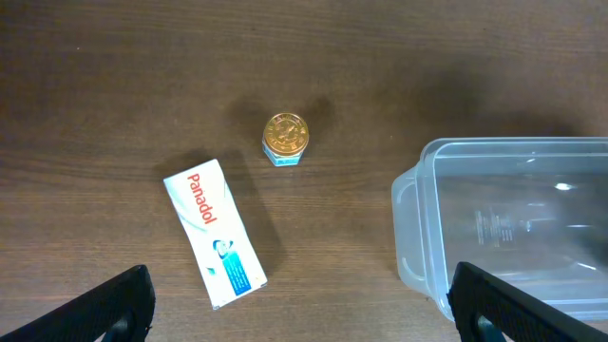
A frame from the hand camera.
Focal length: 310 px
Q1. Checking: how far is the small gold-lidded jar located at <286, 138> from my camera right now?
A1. about 10.7 inches

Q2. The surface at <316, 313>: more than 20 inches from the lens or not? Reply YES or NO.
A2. NO

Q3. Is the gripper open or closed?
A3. The gripper is open.

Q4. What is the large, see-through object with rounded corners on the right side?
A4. It is an open plastic bin.

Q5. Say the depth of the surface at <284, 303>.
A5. about 11.3 inches

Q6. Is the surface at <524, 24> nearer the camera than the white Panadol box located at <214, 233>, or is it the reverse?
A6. the white Panadol box located at <214, 233>

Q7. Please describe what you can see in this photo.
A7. A white Panadol box and a small container with a gold cap are on a dark wooden surface. A see-through, whitish bin is on the right, partly out of view. Two black gripper fingers show at the bottom corners, spread apart.

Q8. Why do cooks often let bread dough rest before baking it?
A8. Resting gives the yeast time to make gas, so the dough rises and the bread turns out lighter.

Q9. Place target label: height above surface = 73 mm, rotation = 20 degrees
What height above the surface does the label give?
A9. 73 mm

